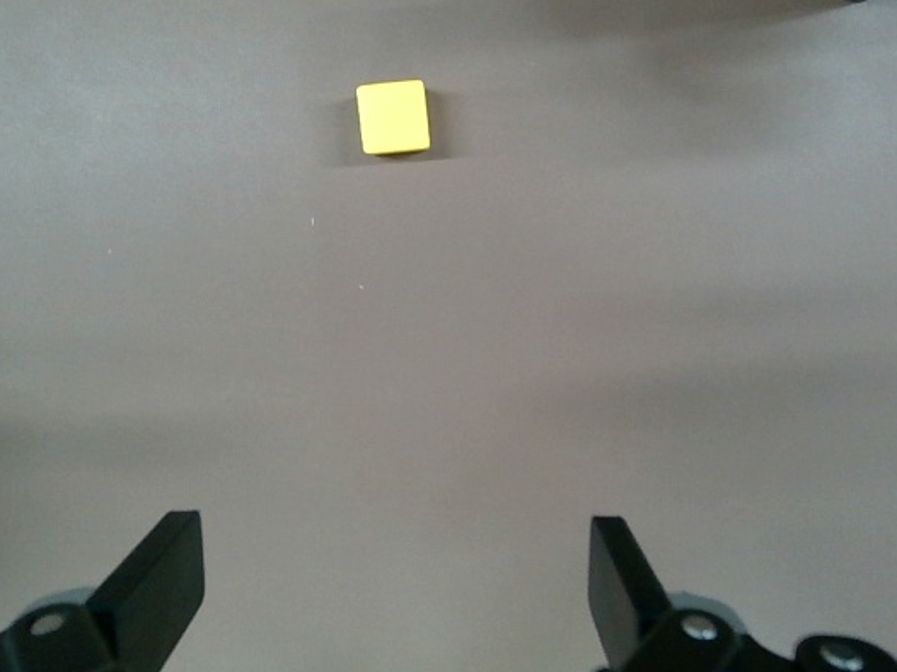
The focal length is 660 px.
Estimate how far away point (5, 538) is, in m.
0.60
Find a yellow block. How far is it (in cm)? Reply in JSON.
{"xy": [394, 123], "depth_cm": 48.8}
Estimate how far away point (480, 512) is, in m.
0.60
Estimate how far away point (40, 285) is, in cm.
55.7
